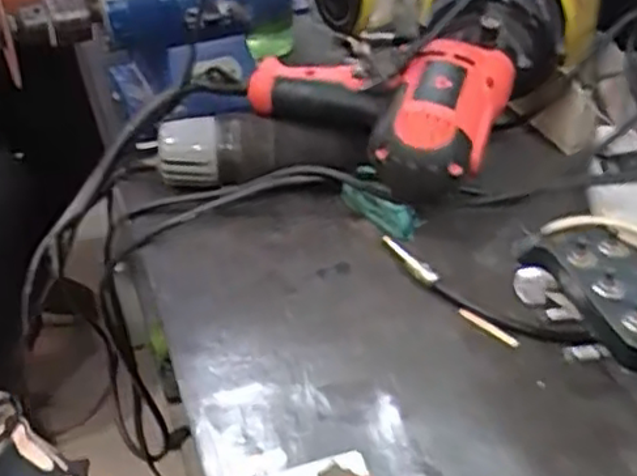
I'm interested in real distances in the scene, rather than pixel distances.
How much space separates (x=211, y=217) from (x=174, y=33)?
193 millimetres

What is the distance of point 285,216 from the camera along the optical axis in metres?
0.601

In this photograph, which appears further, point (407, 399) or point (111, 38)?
point (111, 38)

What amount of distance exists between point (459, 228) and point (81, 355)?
1.170 m

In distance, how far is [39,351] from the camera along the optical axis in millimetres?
1551

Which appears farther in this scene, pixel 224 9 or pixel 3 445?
pixel 224 9

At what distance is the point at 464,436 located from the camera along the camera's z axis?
440mm

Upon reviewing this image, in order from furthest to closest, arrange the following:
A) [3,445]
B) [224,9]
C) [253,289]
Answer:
[224,9] → [253,289] → [3,445]

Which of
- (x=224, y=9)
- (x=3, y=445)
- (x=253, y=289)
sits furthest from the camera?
(x=224, y=9)

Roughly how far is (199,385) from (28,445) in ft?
0.506

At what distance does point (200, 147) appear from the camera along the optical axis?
603mm

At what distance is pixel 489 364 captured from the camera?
487mm

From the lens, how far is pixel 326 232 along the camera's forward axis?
58.0 cm

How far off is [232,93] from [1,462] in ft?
1.224

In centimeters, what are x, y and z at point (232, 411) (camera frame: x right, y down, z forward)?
(-4.9, 9.8, 45.1)

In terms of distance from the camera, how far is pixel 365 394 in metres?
0.460

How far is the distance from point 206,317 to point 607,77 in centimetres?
37.8

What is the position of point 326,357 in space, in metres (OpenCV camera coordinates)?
(0.005, 0.074, 0.489)

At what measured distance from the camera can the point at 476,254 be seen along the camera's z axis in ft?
1.868

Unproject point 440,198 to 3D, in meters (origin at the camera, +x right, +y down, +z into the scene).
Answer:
(0.085, -0.028, 0.553)

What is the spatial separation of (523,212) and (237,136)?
226 millimetres

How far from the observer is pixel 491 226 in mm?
592
